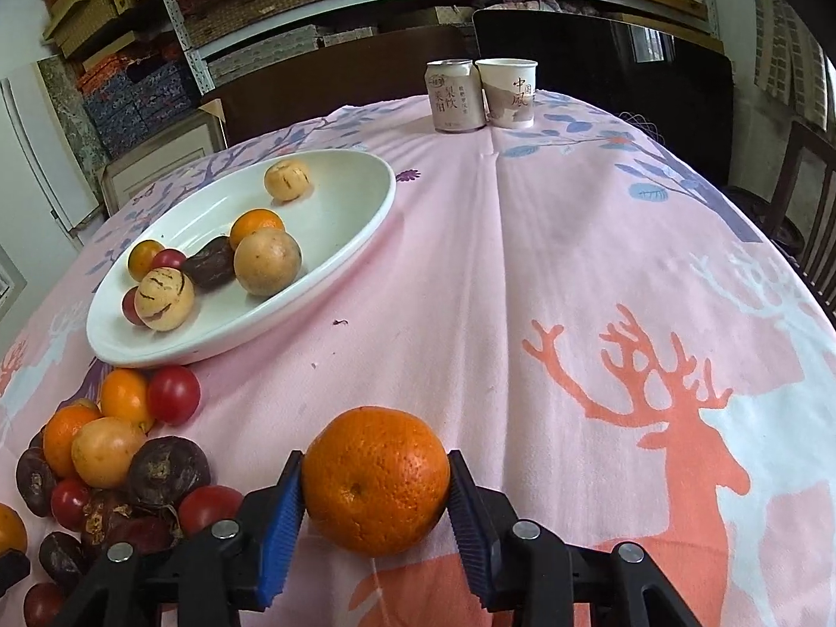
**If I put my fingers on the right side of the paper cup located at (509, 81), from the camera's view, are they between the paper cup and the orange located at (376, 473)?**
No.

**When painting this scene from back to front, would the paper cup be painted before the orange located at (376, 473)?**
Yes.

**If you removed whichever of the paper cup or the orange located at (376, 473) is further right in the image, which would remain?**
The orange.

**Which of the paper cup or the orange located at (376, 473) could the wrist camera touch with a longer straight move?**
The paper cup.

